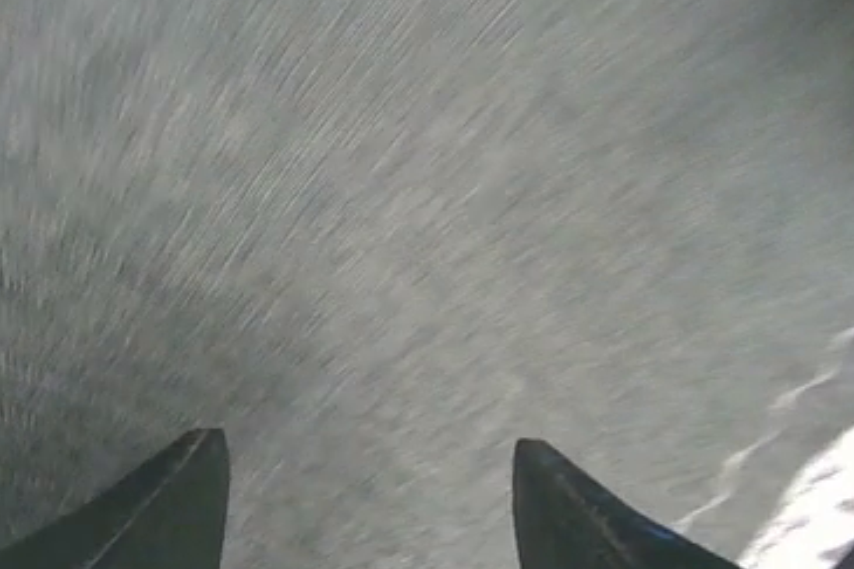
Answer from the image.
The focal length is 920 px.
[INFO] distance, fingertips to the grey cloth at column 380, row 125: 6.1cm
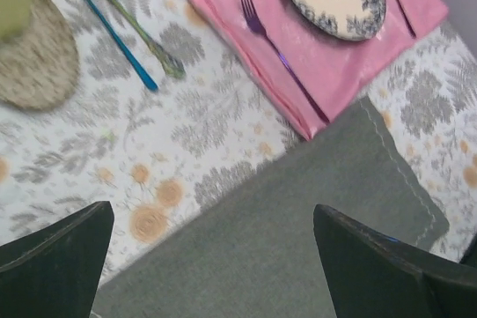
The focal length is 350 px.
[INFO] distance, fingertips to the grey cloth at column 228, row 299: 26.3cm
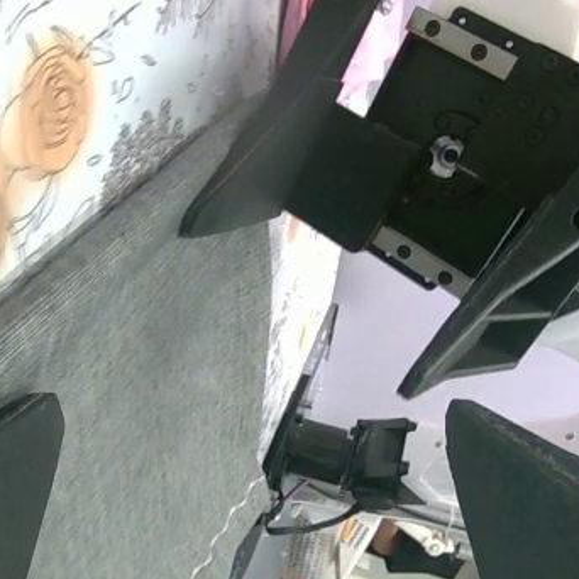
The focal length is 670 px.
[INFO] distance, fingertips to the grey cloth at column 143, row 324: 6.9cm
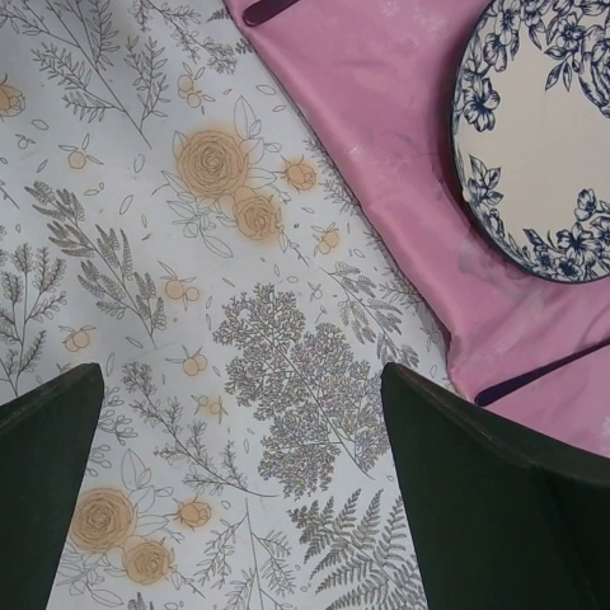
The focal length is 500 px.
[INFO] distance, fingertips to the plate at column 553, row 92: 35.2cm
